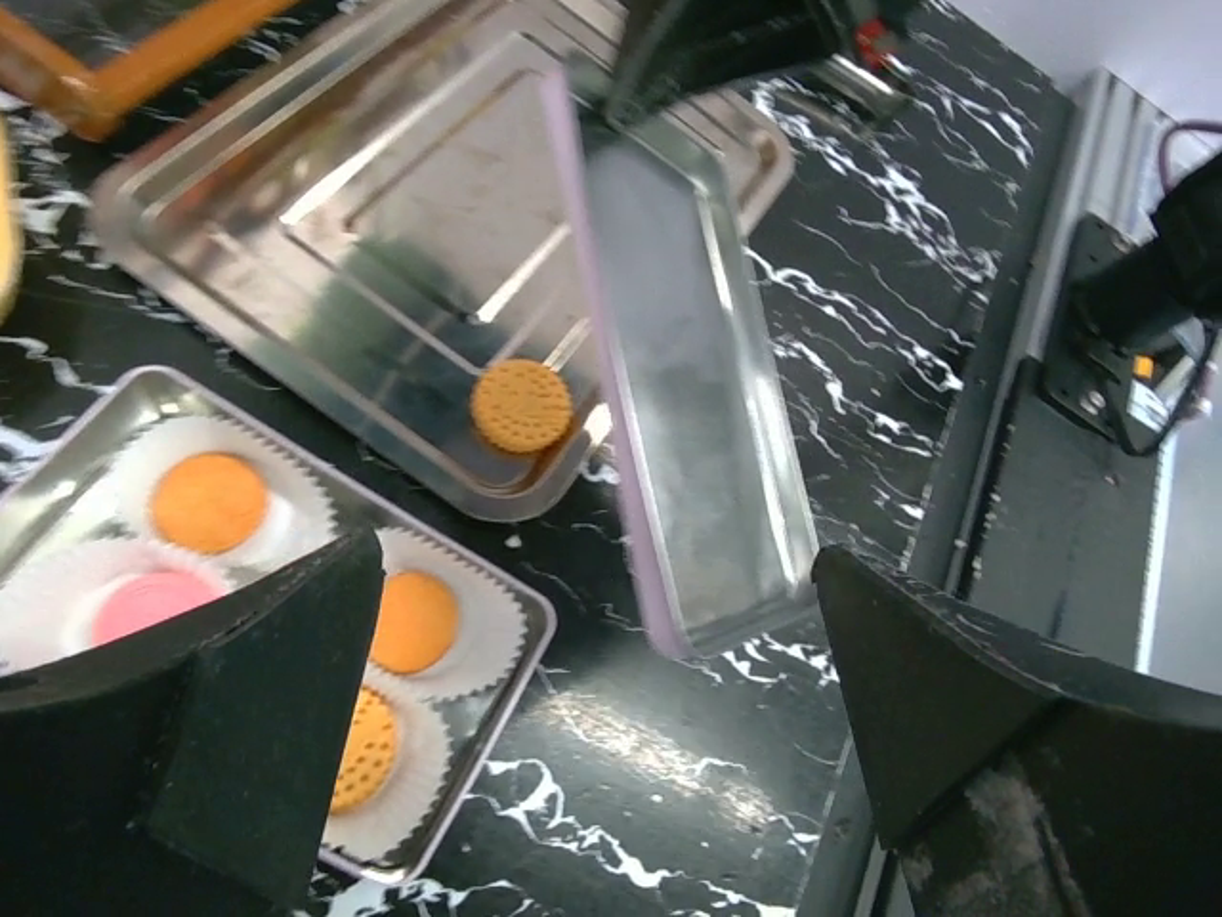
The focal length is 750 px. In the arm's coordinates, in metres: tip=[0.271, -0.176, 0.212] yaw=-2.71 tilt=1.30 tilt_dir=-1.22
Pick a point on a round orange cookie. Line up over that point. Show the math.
Round orange cookie: at (417, 619)
Spot straight below the gripper: (479, 679)
Offset right in the image: about -0.027 m
Offset up in the image: about 0.025 m
Image right, in the arm's axes = (cos(yaw), sin(yaw)) = (cos(-2.71), sin(-2.71)) = (-0.908, -0.418)
Image up, in the arm's axes = (-sin(yaw), cos(yaw)) = (0.418, -0.908)
Move = offset right * image right + offset up * image up = -0.027 * (-0.908, -0.418) + 0.025 * (0.418, -0.908) = (0.035, -0.011) m
New position = tip + move = (0.271, -0.176) + (0.035, -0.011) = (0.306, -0.187) m
Length of the move = sqrt(0.035^2 + (-0.011)^2) = 0.037 m
Lined up to begin with (within 0.02 m)? 0.037 >= 0.02, so no
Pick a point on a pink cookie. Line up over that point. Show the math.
Pink cookie: at (146, 600)
Spot straight below the gripper: (479, 679)
Offset right in the image: about -0.128 m
Offset up in the image: about 0.023 m
Image right, in the arm's axes = (cos(yaw), sin(yaw)) = (cos(-2.71), sin(-2.71)) = (-0.908, -0.418)
Image up, in the arm's axes = (-sin(yaw), cos(yaw)) = (0.418, -0.908)
Move = offset right * image right + offset up * image up = -0.128 * (-0.908, -0.418) + 0.023 * (0.418, -0.908) = (0.126, 0.033) m
New position = tip + move = (0.271, -0.176) + (0.126, 0.033) = (0.397, -0.143) m
Length of the move = sqrt(0.126^2 + 0.033^2) = 0.130 m
Lined up to begin with (within 0.02 m)? 0.130 >= 0.02, so no
